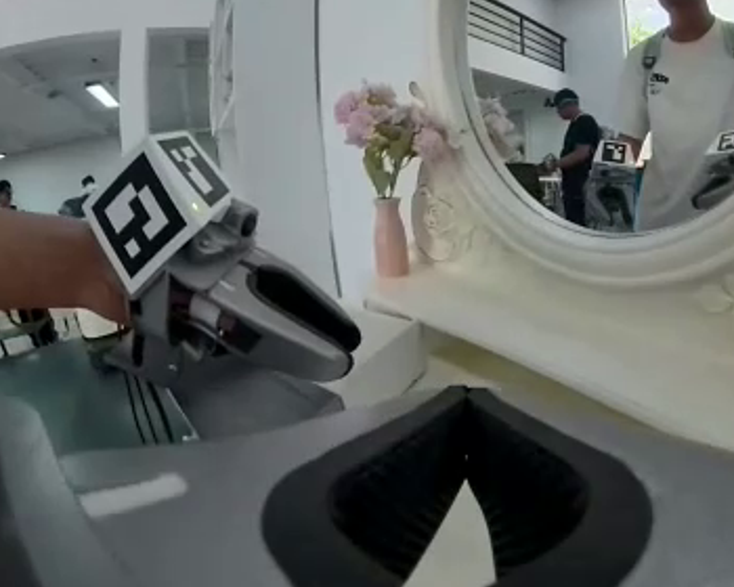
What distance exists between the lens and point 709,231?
0.162 m

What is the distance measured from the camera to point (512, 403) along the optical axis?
0.092 metres

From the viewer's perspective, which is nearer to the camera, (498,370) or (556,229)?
(556,229)

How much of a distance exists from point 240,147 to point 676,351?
102.7 cm

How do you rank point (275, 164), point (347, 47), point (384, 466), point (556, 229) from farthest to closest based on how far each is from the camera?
point (275, 164)
point (347, 47)
point (556, 229)
point (384, 466)

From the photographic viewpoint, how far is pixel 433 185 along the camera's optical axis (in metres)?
0.483

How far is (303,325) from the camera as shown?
0.209m

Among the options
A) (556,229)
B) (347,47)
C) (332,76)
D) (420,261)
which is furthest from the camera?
(332,76)

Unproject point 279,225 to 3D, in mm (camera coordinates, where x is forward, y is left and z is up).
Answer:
(976, 269, 199)

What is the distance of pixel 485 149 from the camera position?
399mm

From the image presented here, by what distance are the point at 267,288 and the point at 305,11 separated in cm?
97.7

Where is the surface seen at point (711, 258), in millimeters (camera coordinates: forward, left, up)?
(166, -289, 17)

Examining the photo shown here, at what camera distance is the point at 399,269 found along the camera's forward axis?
1.758 ft

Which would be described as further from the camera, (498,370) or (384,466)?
(498,370)

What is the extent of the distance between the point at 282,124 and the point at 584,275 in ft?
2.947

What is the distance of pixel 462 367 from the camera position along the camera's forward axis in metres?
0.427

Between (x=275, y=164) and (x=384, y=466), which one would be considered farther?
(x=275, y=164)

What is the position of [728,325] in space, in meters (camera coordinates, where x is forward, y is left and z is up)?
(0.172, -0.322, -0.049)

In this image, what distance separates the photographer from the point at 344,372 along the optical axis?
207mm

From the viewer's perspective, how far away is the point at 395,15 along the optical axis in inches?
18.67

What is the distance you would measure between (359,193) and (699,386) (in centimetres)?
78.7

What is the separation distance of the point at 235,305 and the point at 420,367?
0.956 ft

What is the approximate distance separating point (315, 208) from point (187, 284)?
866 mm
